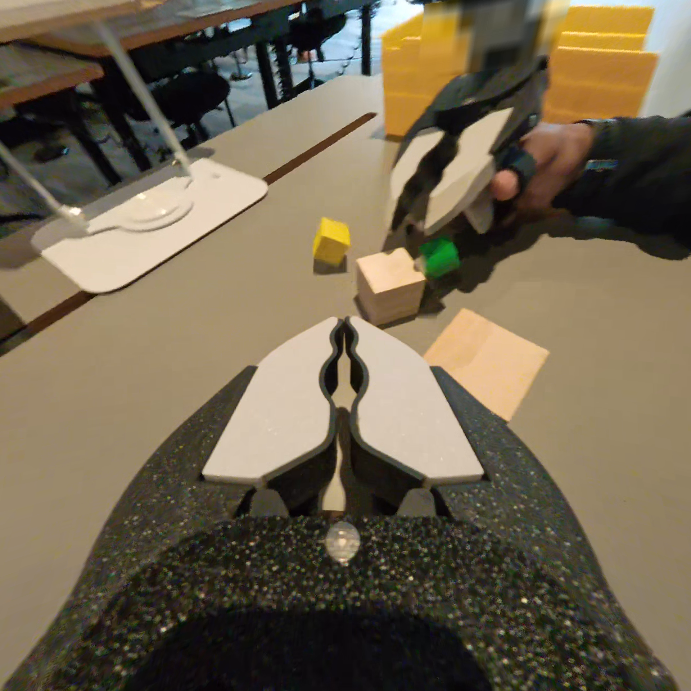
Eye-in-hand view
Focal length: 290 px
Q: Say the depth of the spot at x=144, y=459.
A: About 182 mm
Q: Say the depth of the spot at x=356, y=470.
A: About 76 mm
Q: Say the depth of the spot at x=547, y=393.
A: About 195 mm
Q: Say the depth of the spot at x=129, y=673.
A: About 37 mm
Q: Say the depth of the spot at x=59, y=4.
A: About 234 mm
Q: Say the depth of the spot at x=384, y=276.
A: About 210 mm
